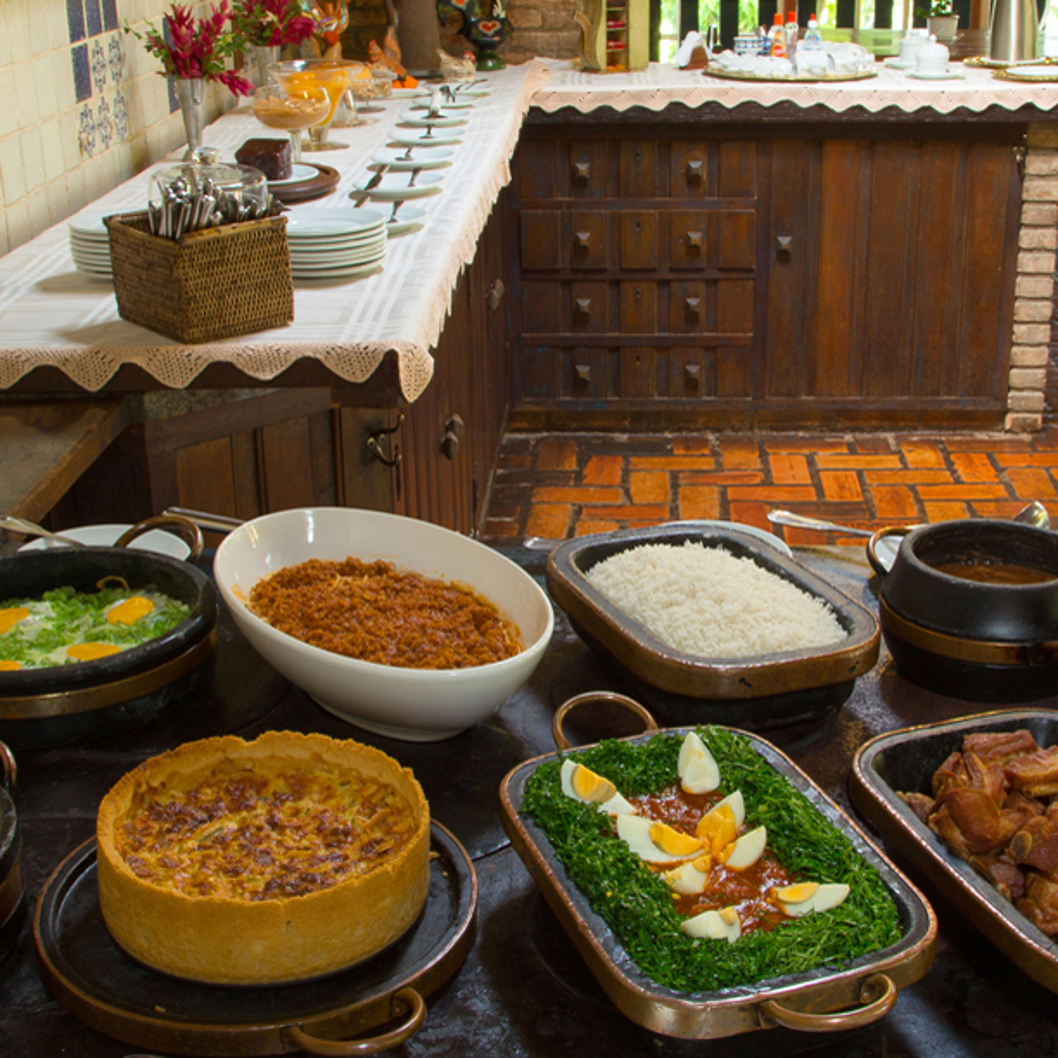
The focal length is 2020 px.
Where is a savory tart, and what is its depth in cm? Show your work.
Position in the image: (261, 856)
Edges: (97, 877), (422, 842)
Apparent size = sqrt((422 - 97)^2 + (877 - 842)^2) = 327 px
True size ≈ 22.7 cm
Distance = focal length * true size / apparent size = 2020 * 22.7 / 327 = 140.2 cm
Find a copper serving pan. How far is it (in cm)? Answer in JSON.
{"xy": [1032, 943], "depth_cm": 133.4}
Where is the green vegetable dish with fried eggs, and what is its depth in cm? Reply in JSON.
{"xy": [45, 630], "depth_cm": 171.7}
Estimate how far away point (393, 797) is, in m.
1.469
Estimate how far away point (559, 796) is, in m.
1.468
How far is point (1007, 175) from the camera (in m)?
4.540
